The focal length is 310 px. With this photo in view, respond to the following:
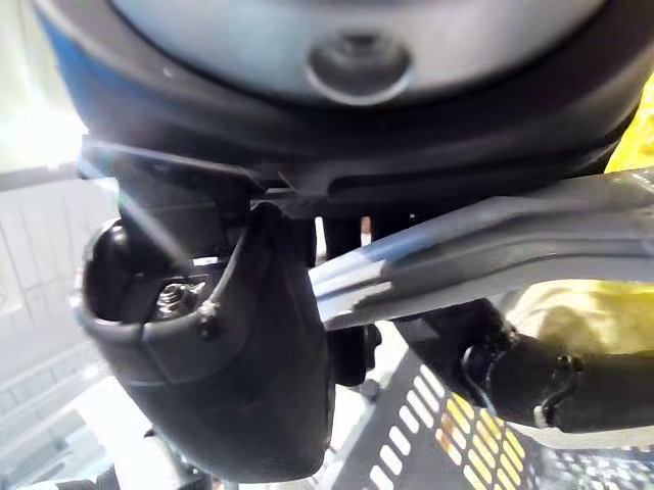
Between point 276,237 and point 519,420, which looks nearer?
point 276,237

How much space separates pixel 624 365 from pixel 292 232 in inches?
4.20

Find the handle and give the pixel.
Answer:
[492, 246]

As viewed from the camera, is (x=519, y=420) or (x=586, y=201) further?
(x=519, y=420)

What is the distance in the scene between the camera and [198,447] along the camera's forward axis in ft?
0.215

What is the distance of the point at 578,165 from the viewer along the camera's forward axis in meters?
0.064

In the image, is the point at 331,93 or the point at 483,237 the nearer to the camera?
the point at 331,93

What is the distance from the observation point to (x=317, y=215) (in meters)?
0.073

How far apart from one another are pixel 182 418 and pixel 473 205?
7.7cm

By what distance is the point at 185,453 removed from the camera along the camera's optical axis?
0.223 feet

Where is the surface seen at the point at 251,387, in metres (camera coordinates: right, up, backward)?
(-0.016, -0.027, -0.061)

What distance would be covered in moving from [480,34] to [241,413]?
0.251 ft

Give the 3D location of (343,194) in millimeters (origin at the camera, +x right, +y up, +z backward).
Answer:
(2, 12, -67)

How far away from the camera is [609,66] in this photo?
0.046m

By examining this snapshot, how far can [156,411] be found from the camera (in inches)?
2.37

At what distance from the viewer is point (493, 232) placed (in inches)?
2.89

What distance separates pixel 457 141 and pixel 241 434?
0.236ft

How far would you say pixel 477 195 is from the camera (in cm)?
6.9
